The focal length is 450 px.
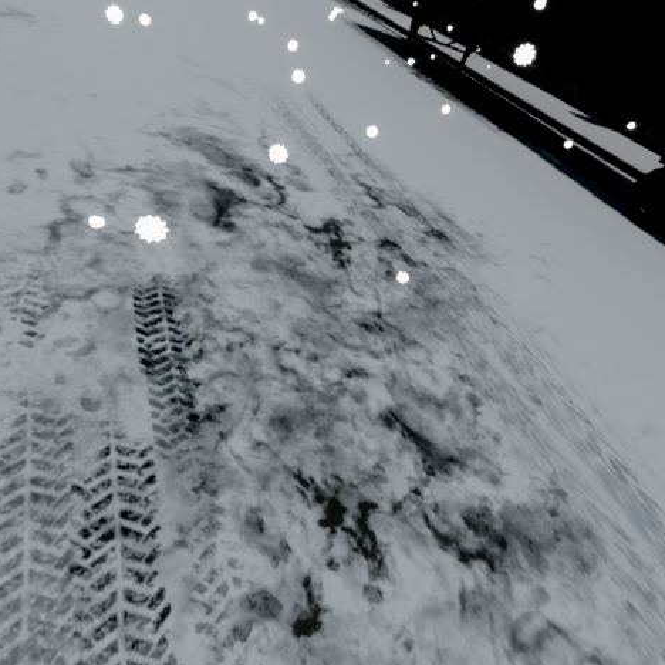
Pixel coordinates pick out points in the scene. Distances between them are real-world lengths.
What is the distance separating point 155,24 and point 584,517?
8.25 meters

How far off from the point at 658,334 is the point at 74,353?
541 cm

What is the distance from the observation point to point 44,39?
471 centimetres

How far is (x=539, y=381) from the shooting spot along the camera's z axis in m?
3.54

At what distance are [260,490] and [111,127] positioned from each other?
11.7 feet

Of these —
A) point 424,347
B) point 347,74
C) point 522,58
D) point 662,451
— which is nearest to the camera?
point 522,58

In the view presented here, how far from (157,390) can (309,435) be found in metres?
0.79

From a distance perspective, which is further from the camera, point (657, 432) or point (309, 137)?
point (309, 137)

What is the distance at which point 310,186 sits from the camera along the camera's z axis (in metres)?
4.47

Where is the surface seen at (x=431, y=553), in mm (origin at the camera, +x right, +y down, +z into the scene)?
(430, 985, 2164)

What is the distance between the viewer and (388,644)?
1830 mm

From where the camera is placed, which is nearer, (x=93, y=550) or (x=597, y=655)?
(x=93, y=550)

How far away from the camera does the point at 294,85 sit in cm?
695

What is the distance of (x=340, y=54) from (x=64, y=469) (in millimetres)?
11094

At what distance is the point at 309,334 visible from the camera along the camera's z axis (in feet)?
9.51

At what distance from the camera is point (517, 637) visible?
2065 millimetres

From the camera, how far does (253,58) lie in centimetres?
731

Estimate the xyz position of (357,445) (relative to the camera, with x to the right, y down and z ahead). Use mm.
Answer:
(117, 582, 2441)

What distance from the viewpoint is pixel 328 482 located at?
7.24 ft

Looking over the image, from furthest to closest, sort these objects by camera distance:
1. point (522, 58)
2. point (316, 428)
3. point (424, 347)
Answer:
point (424, 347) > point (522, 58) > point (316, 428)

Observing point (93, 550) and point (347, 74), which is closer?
point (93, 550)

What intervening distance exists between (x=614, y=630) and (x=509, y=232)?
429cm

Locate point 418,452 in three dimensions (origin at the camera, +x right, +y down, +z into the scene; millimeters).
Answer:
(450, 640, 2562)
